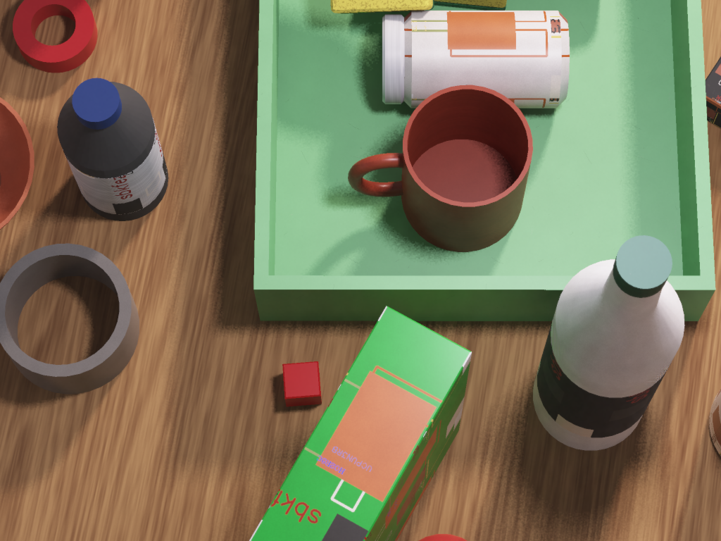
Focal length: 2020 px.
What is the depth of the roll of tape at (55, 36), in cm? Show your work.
Actual size ≈ 5.8 cm
Edges: (14, 36), (96, 36)
Apparent size = 96 - 14 = 82 px
Distance = focal length * actual size / apparent size = 2020 * 5.8 / 82 = 142.9 cm
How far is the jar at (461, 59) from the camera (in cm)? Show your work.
Actual size ≈ 12.7 cm
Edges: (382, 59), (569, 59)
Apparent size = 569 - 382 = 187 px
Distance = focal length * actual size / apparent size = 2020 * 12.7 / 187 = 137.2 cm
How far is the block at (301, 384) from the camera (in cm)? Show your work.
Actual size ≈ 2.9 cm
Edges: (300, 363), (303, 405)
Apparent size = sqrt((303 - 300)^2 + (405 - 363)^2) = 42 px
Distance = focal length * actual size / apparent size = 2020 * 2.9 / 42 = 139.5 cm
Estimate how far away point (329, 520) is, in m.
1.137
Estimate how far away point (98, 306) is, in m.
1.392
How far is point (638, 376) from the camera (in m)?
1.178
